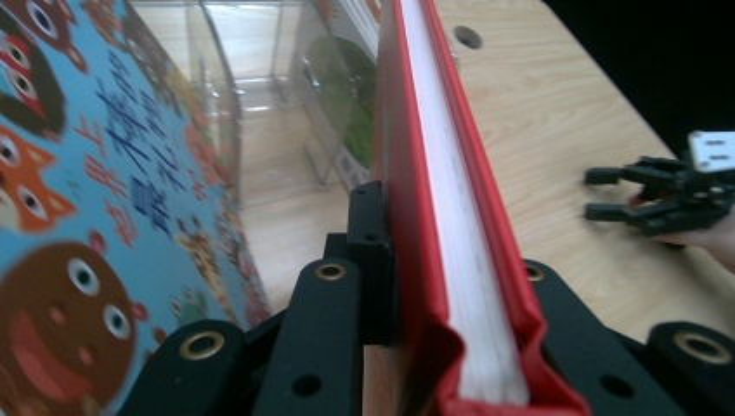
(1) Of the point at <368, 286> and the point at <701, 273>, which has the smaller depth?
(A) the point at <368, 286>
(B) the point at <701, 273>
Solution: A
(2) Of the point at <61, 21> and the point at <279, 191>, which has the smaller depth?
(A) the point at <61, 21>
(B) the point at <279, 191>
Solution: A
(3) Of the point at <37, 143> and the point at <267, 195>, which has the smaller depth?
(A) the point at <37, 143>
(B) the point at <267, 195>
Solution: A
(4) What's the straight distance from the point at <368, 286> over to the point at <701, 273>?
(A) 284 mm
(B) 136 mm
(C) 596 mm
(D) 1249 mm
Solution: C
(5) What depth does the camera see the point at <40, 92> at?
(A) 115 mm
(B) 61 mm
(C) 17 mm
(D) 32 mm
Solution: A
